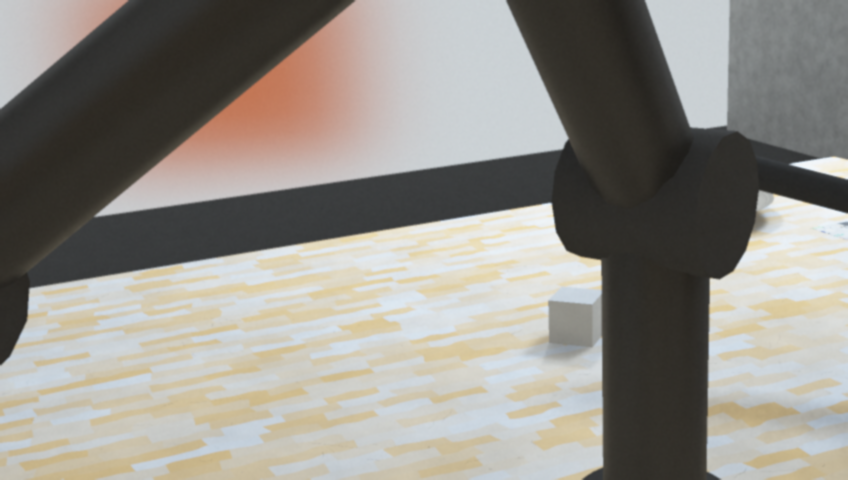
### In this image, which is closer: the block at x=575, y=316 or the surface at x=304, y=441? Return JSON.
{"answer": "surface at x=304, y=441"}

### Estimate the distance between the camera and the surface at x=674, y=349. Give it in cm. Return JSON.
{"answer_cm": 52.4}

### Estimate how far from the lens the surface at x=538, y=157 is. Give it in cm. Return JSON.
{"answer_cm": 577.1}

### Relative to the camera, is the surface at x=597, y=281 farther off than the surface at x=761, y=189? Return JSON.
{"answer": true}

